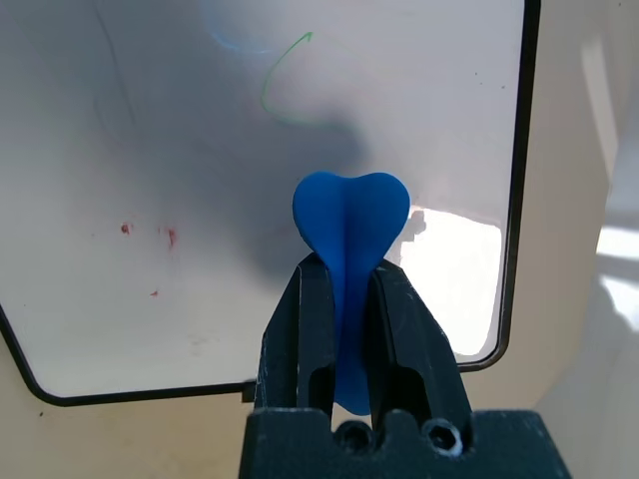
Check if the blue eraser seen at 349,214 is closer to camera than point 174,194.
Yes.
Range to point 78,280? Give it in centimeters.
14.9 cm.
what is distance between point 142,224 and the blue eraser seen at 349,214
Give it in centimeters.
8.0 cm.
